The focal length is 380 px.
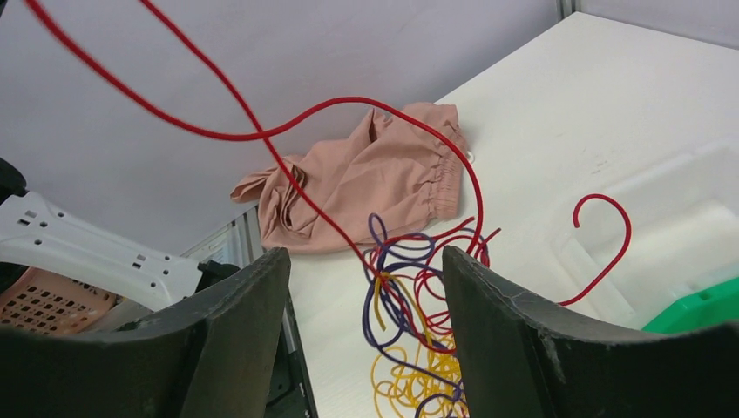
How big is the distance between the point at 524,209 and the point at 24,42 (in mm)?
707

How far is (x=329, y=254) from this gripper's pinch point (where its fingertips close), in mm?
451

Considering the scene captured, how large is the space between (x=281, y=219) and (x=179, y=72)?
0.282 metres

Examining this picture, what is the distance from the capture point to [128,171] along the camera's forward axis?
65.4 centimetres

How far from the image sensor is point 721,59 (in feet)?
1.630

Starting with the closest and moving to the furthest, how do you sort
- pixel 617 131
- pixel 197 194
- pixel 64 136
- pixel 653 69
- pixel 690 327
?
pixel 690 327 → pixel 617 131 → pixel 653 69 → pixel 64 136 → pixel 197 194

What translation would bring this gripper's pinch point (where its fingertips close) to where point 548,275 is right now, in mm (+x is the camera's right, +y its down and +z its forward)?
(203, 56, 269)

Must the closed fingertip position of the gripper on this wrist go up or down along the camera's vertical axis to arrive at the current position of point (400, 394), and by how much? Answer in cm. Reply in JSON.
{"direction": "down", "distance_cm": 18.5}

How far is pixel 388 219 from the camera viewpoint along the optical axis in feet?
1.751

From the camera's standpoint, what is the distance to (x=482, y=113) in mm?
643

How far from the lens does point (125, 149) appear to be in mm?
631

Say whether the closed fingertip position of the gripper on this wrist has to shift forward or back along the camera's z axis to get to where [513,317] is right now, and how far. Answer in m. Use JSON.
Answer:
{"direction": "back", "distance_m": 0.071}

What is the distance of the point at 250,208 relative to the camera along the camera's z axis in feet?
2.556

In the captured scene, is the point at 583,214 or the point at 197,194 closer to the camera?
the point at 583,214

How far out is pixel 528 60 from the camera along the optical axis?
681 millimetres

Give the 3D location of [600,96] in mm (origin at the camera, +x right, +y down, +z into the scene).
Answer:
(343, -169, 551)

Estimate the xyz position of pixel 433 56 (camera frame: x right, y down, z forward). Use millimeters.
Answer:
(125, -294, 714)

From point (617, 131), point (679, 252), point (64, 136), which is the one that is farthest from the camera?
point (64, 136)

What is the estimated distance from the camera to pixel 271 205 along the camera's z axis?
68.2 centimetres

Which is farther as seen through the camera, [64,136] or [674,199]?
[64,136]

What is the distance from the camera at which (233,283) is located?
10.3cm

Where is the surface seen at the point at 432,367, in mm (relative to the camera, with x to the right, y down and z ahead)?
(71, 173, 412)

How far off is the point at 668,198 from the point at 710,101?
0.193 metres

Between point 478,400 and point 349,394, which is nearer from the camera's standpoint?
point 478,400

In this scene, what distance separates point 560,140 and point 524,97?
130mm

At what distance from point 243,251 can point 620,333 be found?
696 millimetres

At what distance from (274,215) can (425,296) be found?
325 millimetres
